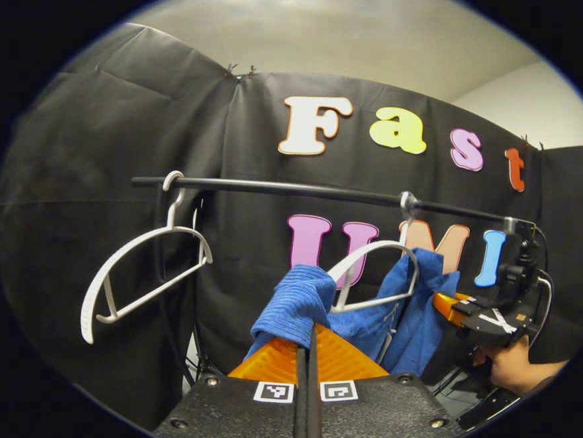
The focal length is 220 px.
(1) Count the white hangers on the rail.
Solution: Two
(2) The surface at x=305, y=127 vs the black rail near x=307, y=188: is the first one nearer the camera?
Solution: Nope.
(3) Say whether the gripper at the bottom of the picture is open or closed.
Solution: Closed, or nearly so
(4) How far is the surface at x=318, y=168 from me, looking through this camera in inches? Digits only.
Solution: 28.8
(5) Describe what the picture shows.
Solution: A gripper with orange fingers is by a blue cloth item on a white hanger, with another hanger on the same dark rail and colourful letters on a black backdrop behind.
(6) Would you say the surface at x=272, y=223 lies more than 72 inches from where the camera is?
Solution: Nope.
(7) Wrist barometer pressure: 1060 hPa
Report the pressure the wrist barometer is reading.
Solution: 1060 hPa
